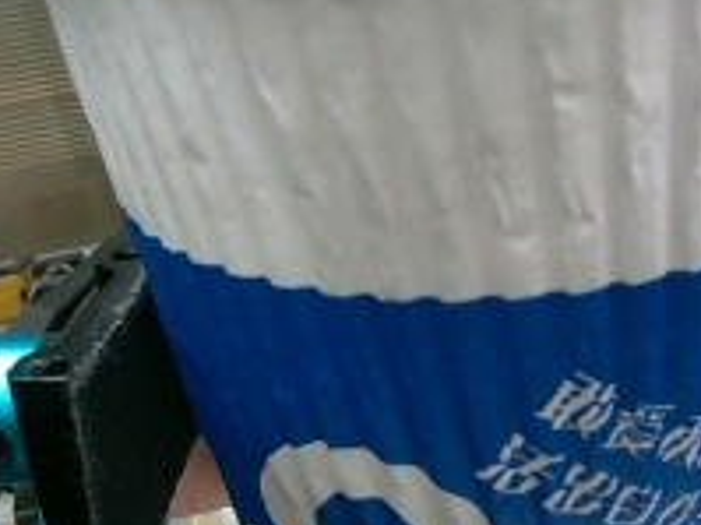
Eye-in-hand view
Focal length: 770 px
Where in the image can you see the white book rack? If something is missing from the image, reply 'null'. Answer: null
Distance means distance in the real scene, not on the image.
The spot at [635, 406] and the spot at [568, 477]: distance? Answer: 0.009 metres
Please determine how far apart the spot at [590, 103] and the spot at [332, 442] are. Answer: 0.038 metres
